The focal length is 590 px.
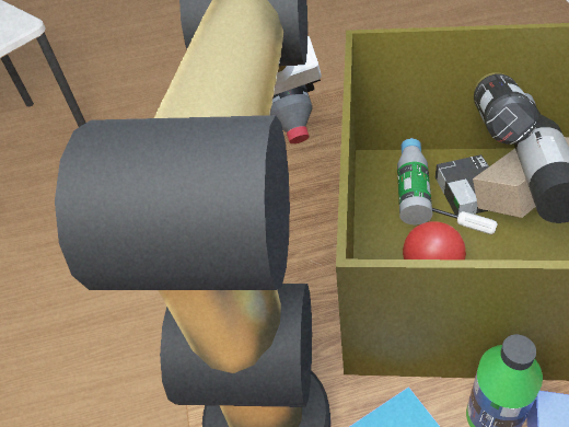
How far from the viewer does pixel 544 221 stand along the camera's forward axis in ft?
2.701

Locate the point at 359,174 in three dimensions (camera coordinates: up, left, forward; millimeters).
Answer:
(61, -118, 924)

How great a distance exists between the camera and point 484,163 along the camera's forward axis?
0.870 m

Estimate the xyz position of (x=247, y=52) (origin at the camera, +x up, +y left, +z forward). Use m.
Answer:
(0.129, 0.029, 0.469)

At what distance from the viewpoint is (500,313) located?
22.87 inches

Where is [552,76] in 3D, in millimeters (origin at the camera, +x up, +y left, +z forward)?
(195, -379, 818)

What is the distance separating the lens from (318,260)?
2.713 ft

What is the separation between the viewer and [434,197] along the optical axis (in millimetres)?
875

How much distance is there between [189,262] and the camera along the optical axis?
33.3cm

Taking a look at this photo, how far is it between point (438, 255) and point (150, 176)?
0.481 meters

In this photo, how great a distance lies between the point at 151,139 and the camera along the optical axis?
33.9 cm

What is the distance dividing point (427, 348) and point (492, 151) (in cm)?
41.2

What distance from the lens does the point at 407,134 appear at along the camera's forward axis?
924 millimetres

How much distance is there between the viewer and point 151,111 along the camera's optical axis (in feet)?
7.090
